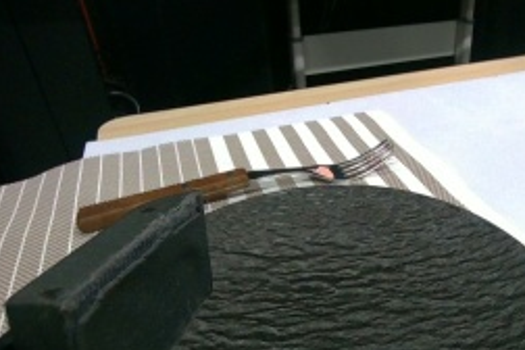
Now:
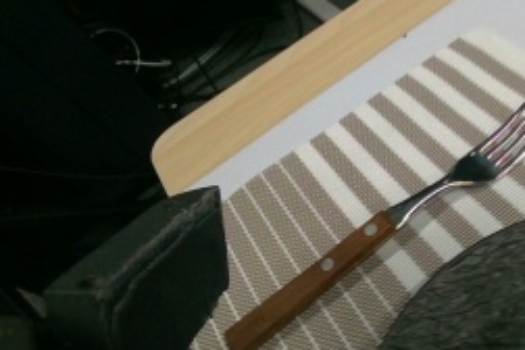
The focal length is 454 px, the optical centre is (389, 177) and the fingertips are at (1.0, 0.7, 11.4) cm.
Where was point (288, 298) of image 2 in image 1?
[143, 198]
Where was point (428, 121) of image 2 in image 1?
[312, 143]
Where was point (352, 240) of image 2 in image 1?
[212, 178]
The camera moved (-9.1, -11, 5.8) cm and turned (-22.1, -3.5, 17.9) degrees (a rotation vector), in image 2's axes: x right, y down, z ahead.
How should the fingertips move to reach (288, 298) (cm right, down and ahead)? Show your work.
Match in image 1: (143, 198)
Lens distortion: small
With the camera's turn undone = (143, 198) rotated by (22.1, 3.5, -17.9) degrees = (163, 95)
Disparity in y = 95 − 298 = -203 px
Pixels from centre = 95 − 177 = -82 px
Depth = (focal length × move down − pixels from centre × move ahead) / disparity = (454 × (-11) − (-82) × 5.8) / (-203) = (-4994 − (-475.6)) / (-203) = -4518.4 / (-203) = 22.3 cm
Right of the camera = (x − centre x) × depth / focal length = (288 − 389) × 22.3 / 454 = -5.0 cm
Down from the camera = (y − centre y) × depth / focal length = (298 − 177) × 22.3 / 454 = 5.9 cm
Offset = (right, down, depth) − fingertips = (-5.0, 5.9, 22.3) − (1.0, 0.7, 11.4) = (-6.0, 5.2, 10.9) cm
If I closed now, would that point be between the fingertips? no
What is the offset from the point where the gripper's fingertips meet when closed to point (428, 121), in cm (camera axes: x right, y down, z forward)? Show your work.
Match in image 1: (312, 143)
Lens distortion: small
With the camera's turn undone = (312, 143) rotated by (22.1, 3.5, -17.9) degrees = (298, -19)
Disparity in y = -19 − 121 = -140 px
Pixels from centre = -19 − 177 = -196 px
Depth = (focal length × move down − pixels from centre × move ahead) / disparity = (454 × (-11) − (-196) × 5.8) / (-140) = (-4994 − (-1136.8)) / (-140) = -3857.2 / (-140) = 27.6 cm
Right of the camera = (x − centre x) × depth / focal length = (428 − 389) × 27.6 / 454 = 2.4 cm
Down from the camera = (y − centre y) × depth / focal length = (121 − 177) × 27.6 / 454 = -3.4 cm
Offset = (right, down, depth) − fingertips = (2.4, -3.4, 27.6) − (1.0, 0.7, 11.4) = (1.4, -4.1, 16.2) cm
If I closed now, would that point be between the fingertips? no
